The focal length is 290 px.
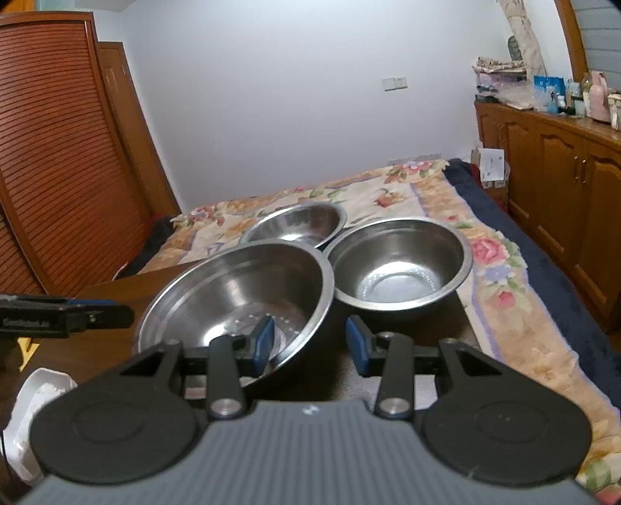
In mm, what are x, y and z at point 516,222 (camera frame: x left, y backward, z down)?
(-1312, -1495, -204)

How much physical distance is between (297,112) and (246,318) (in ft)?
6.474

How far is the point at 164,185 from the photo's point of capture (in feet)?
7.152

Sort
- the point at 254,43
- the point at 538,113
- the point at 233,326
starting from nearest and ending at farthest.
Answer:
the point at 233,326
the point at 538,113
the point at 254,43

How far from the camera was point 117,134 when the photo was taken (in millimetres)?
1084

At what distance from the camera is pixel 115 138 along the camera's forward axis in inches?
42.56

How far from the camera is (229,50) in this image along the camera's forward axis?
1.638 meters

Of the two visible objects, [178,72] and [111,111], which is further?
[178,72]

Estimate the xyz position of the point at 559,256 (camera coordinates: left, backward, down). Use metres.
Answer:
(-1.241, -1.045, 0.009)

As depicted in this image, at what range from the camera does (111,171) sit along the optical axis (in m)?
1.081

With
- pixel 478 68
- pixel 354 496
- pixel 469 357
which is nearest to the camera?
pixel 354 496

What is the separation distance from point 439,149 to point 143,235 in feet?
6.671

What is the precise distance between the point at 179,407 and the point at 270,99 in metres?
2.142

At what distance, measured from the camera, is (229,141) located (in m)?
2.041

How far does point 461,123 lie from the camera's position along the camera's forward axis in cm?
176.5

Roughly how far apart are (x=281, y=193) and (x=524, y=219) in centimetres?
145.3

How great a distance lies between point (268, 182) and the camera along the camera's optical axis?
2197mm

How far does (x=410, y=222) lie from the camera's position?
26.9 centimetres

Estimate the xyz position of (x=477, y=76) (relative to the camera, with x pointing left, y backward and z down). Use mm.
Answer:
(-1179, -1502, -1267)

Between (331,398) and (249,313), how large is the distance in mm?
93

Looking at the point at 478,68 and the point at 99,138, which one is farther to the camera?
the point at 478,68

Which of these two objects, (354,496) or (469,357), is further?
(469,357)

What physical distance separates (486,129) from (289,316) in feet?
6.822
